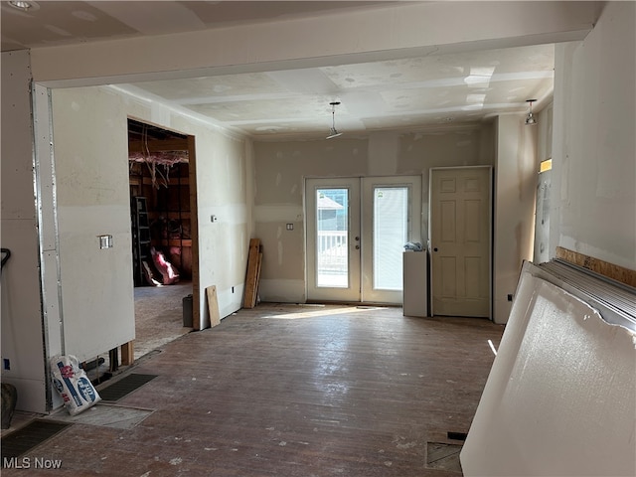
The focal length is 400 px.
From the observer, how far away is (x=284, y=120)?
5.11 metres

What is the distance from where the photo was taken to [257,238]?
21.3 feet

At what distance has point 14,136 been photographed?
277 centimetres

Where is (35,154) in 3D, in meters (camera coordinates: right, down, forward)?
(-1.97, -0.58, 2.77)

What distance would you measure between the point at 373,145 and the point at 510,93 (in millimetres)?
2202

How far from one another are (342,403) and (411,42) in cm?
246

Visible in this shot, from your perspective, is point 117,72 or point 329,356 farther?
point 329,356

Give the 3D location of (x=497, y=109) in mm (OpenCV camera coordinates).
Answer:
(2101, -1507, 4656)

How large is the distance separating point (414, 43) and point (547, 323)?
1545 mm

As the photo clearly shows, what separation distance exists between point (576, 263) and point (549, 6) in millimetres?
1300

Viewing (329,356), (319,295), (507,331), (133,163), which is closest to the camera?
(507,331)

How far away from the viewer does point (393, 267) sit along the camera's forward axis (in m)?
5.99

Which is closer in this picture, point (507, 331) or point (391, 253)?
point (507, 331)

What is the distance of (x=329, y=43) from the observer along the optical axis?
2.25 metres

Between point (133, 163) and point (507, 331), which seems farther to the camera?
point (133, 163)

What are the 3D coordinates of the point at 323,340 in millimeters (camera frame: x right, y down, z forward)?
(62, 1155, 4508)

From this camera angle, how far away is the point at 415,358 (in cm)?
390

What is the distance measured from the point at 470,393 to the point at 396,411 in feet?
2.31

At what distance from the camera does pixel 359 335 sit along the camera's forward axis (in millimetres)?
4656

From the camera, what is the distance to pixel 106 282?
3.46 m

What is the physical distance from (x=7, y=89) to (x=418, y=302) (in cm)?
485

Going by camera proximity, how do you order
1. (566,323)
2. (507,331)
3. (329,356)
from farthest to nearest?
(329,356) > (507,331) > (566,323)

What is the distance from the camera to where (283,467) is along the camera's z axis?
223cm
